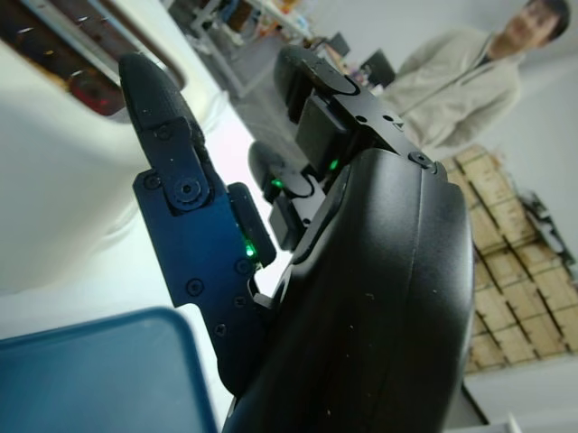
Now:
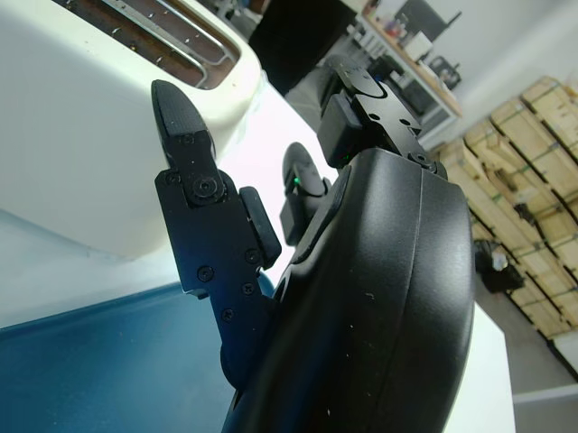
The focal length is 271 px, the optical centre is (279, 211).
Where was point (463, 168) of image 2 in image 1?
hidden
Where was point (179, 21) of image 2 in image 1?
[116, 32]
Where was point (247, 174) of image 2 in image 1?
hidden
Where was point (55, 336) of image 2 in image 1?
out of view
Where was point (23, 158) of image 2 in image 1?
out of view
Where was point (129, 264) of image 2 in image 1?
[14, 293]
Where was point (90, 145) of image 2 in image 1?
out of view
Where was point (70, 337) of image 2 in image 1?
out of view
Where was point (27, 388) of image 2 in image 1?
out of view
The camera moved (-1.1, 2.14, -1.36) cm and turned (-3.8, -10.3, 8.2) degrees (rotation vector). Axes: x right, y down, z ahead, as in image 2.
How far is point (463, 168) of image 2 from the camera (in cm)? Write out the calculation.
Same point in image 1: hidden, so can't triangulate
Depth by eye ≈ 245.6 cm
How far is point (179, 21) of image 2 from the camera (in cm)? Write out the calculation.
Same point in image 1: (116, 32)
Lens distortion: small
With the camera's turn undone = (116, 32) rotated by (3.8, 10.3, -8.2) degrees = (148, 45)
Parallax in x = 148 - 179 = -31 px
Pixels from centre = 148 - 279 = -131 px
Depth = (focal length × move right - pixels from centre × move ahead) / parallax = (271 × (-1.1) - (-131) × (-1.36)) / (-31) = (-298.1 - 178.16) / (-31) = -476.26 / (-31) = 15.4 cm
